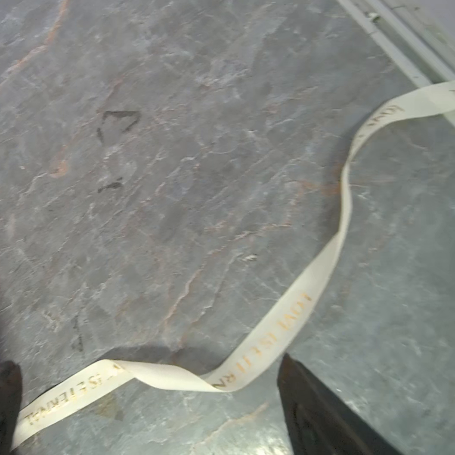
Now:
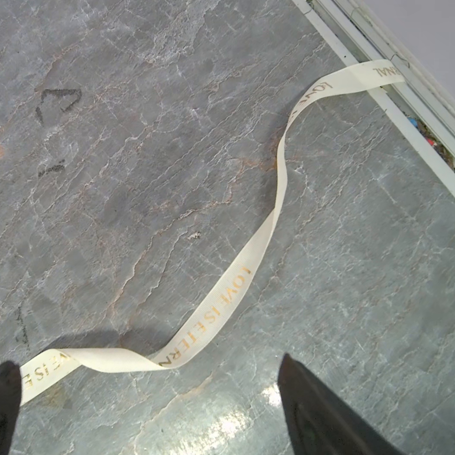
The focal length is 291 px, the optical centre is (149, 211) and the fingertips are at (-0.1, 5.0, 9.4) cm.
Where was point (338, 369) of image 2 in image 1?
[409, 412]
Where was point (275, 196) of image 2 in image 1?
[339, 221]
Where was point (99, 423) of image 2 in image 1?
[149, 439]
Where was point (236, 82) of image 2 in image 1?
[296, 104]
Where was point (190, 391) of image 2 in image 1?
[243, 417]
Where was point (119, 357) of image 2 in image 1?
[171, 374]
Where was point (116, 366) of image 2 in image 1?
[168, 383]
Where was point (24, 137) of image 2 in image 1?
[85, 155]
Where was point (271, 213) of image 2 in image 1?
[334, 239]
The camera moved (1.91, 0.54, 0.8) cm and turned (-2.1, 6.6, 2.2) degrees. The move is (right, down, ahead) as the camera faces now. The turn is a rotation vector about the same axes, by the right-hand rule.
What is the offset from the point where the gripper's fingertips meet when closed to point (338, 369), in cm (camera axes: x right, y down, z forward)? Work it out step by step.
Match in image 1: (409, 412)
Lens distortion: small
Corrected for the turn = (409, 412) rotated by (2.1, -6.6, -2.2) degrees = (356, 372)
Disparity in x = 356 - 338 = 18 px
Pixels from centre = 356 - 149 = 207 px
Depth = (focal length * move right - pixels from centre * move ahead) / disparity = (291 * 1.91 - 207 * 0.8) / 18 = (555.81 - 165.6) / 18 = 390.21 / 18 = 21.7 cm
Right of the camera: about 14.1 cm
Down from the camera: about 11.1 cm
Offset = (right, down, depth) - fingertips = (14.1, 11.1, 21.7) - (-0.1, 5.0, 9.4) = (14.2, 6.1, 12.3) cm
Between the fingers? no
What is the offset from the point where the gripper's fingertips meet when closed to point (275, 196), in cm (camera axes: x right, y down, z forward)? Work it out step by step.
Match in image 1: (339, 221)
Lens distortion: small
Corrected for the turn = (339, 221) rotated by (2.1, -6.6, -2.2) degrees = (294, 204)
Disparity in x = 294 - 275 = 19 px
Pixels from centre = 294 - 149 = 145 px
Depth = (focal length * move right - pixels from centre * move ahead) / disparity = (291 * 1.91 - 145 * 0.8) / 19 = (555.81 - 116) / 19 = 439.81 / 19 = 23.1 cm
Right of the camera = (x - centre x) * depth / focal length = (275 - 149) * 23.1 / 291 = 10.0 cm
Down from the camera = (y - centre y) * depth / focal length = (196 - 211) * 23.1 / 291 = -1.2 cm
Offset = (right, down, depth) - fingertips = (10.0, -1.2, 23.1) - (-0.1, 5.0, 9.4) = (10.1, -6.2, 13.7) cm
Between the fingers? no
